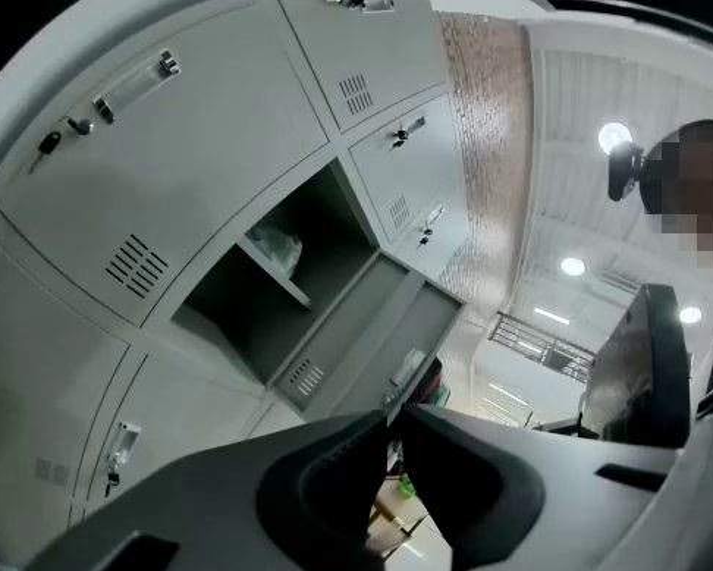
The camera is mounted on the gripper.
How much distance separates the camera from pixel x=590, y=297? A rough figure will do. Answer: 3.1 metres
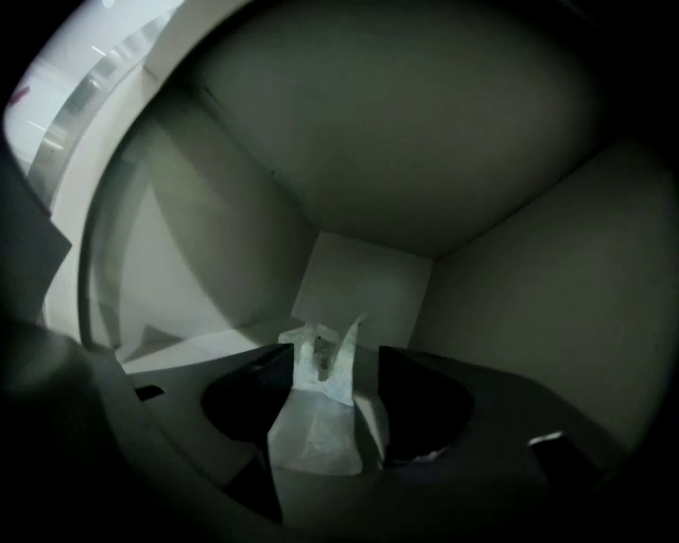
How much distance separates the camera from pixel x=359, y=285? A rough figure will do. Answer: 0.4 metres
